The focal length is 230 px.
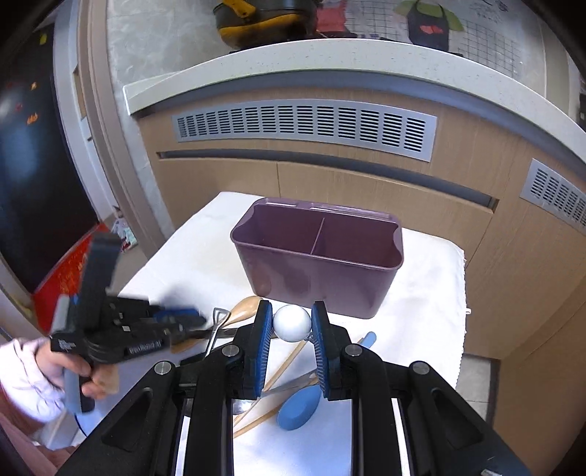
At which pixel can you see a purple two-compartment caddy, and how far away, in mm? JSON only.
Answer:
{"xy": [319, 256], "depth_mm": 218}

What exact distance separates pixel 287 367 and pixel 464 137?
1.357ft

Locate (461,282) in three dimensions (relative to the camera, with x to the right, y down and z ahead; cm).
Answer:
(27.3, 5.5, 28.5)

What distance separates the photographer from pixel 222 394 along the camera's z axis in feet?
0.170

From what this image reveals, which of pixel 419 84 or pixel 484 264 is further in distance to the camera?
pixel 484 264

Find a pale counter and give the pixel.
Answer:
[329, 55]

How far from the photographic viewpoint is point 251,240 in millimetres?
292

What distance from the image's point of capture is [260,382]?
0.067 meters

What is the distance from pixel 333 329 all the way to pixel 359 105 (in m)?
0.343

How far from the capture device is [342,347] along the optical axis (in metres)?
0.078

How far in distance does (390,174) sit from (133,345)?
430mm

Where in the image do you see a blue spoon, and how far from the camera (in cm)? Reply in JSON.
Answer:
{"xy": [298, 406], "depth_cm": 19.1}

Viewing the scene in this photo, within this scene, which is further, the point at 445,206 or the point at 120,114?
the point at 120,114

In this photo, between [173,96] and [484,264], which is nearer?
[484,264]

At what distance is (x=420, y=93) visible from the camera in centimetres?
23.5

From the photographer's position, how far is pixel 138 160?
57.9 cm

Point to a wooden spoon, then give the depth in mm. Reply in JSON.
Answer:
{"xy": [245, 308], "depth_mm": 294}

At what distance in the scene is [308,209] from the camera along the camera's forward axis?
27.9 centimetres

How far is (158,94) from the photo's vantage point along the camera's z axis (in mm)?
394

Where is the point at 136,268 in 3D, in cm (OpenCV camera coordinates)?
(-96.3, 12.0, 115.4)

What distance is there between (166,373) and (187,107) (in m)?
0.568
